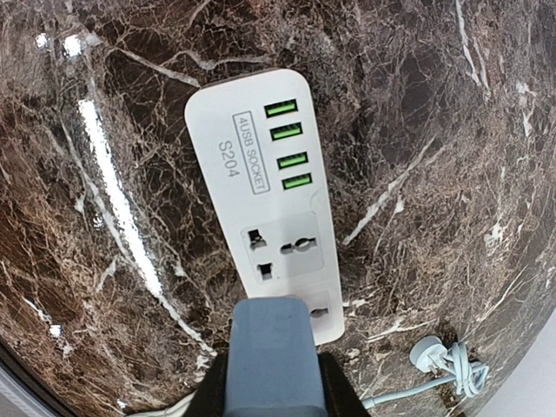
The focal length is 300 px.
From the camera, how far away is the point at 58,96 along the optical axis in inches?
4.63

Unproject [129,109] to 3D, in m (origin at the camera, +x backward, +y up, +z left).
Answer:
(-0.128, 0.048, 0.068)

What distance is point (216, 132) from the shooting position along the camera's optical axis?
0.359 ft

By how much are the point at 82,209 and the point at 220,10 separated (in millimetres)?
128

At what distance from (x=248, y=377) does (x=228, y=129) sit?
0.085 metres

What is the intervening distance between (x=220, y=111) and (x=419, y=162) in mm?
119

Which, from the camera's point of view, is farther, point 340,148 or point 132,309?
point 132,309

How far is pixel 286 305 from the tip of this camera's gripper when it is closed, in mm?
23

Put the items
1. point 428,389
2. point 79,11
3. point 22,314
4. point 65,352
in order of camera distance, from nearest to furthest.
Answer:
1. point 79,11
2. point 22,314
3. point 65,352
4. point 428,389

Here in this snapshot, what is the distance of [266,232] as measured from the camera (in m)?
0.132

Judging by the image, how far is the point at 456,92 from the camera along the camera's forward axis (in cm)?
14.1

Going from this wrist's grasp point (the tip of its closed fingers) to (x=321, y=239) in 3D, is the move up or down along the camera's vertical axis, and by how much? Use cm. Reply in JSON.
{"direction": "up", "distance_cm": 4.0}

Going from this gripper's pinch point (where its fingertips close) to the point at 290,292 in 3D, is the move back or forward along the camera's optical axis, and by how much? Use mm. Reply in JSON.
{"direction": "forward", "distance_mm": 58}

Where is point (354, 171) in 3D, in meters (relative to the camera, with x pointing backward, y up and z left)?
(-0.157, 0.021, -0.046)

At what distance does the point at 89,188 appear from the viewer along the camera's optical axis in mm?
142

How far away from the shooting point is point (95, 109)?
4.90 inches

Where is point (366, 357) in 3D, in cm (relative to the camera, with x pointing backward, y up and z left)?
(-24.4, -13.7, -8.9)

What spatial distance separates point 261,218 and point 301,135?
0.039 meters

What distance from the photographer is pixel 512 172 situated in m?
0.172

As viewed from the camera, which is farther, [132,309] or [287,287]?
[132,309]

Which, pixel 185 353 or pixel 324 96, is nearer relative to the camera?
pixel 324 96

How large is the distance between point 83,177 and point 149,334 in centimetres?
12.5

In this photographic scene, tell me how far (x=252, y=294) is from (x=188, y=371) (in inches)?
5.28

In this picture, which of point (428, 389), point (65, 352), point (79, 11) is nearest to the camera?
point (79, 11)

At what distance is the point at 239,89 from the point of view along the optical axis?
0.103 m

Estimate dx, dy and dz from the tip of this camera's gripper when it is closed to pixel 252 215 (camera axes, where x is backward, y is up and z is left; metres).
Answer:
(-0.035, 0.052, 0.010)

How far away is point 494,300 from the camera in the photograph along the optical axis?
242mm
